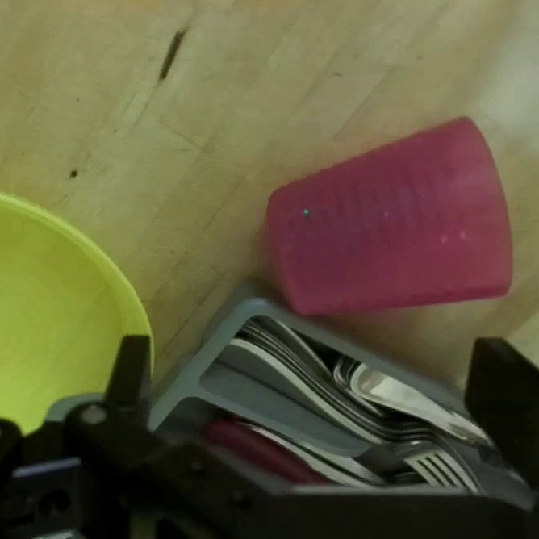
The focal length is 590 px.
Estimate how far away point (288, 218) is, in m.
0.232
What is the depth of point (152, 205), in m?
0.276
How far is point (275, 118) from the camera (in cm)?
25.6
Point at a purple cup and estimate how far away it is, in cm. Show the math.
Pixel: (394, 222)
Opposite edges: (276, 275), (505, 198)
Apparent size = √((505 − 276)² + (275 − 198)²) = 242 px
Real size ≈ 8.6 cm
Distance from the camera = focal length × real size / apparent size = 590 × 8.6 / 242 = 21.0 cm
